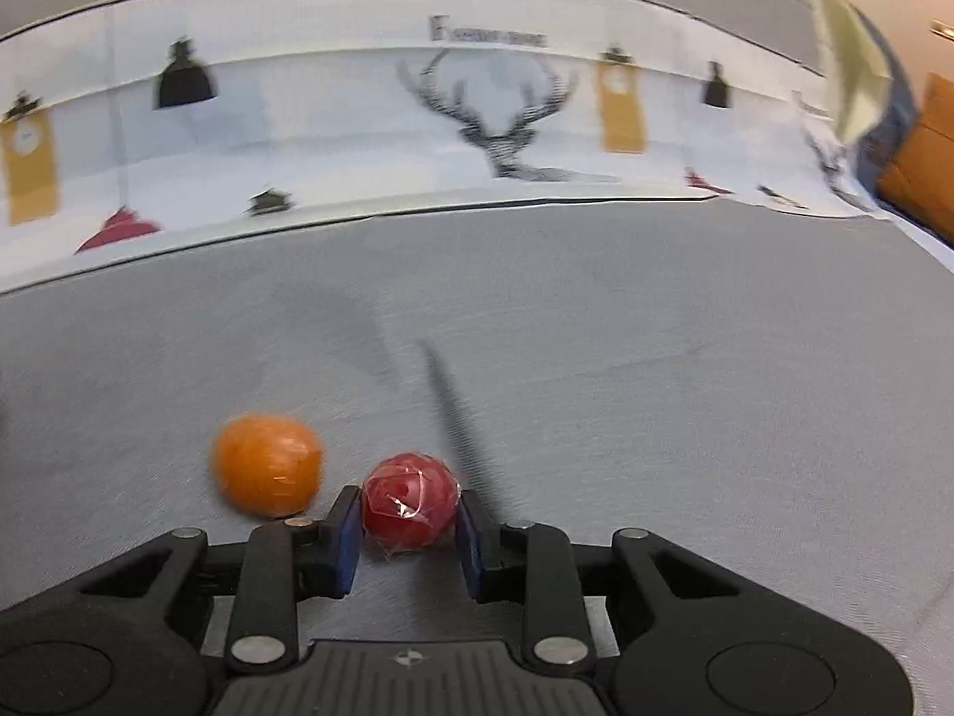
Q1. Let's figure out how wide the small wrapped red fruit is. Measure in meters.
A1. around 0.025 meters

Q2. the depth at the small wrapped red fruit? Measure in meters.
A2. around 0.128 meters

